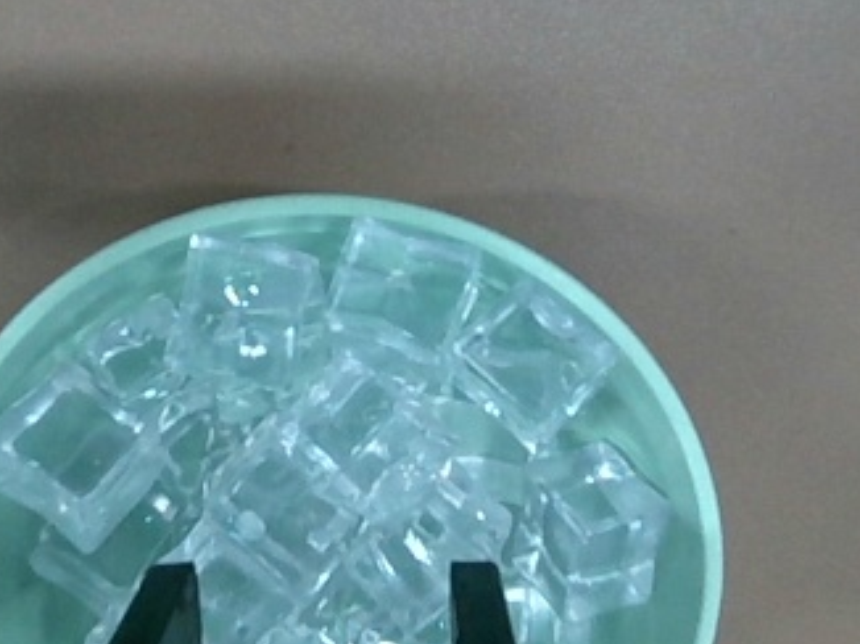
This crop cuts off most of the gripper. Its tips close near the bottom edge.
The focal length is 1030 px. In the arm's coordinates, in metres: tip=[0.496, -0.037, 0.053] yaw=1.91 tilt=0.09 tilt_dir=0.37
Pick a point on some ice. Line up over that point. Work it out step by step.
Ice: at (531, 360)
Spot straight below the gripper: (327, 546)
Gap right in the image ≈ 0.037 m
Gap up in the image ≈ 0.035 m
Image right, in the arm's axes = (cos(yaw), sin(yaw)) = (cos(1.91), sin(1.91)) = (-0.333, 0.943)
Image up, in the arm's axes = (-sin(yaw), cos(yaw)) = (-0.943, -0.333)
Move = gap right · image right + gap up · image up = 0.037 · (-0.333, 0.943) + 0.035 · (-0.943, -0.333) = (-0.045, 0.023) m
Target = tip + move = (0.496, -0.037) + (-0.045, 0.023) = (0.451, -0.014) m
Distance to move = √((-0.045)² + 0.023²) = 0.051 m
Lined up to begin with (within 0.02 m)? 0.051 ≥ 0.02, so no
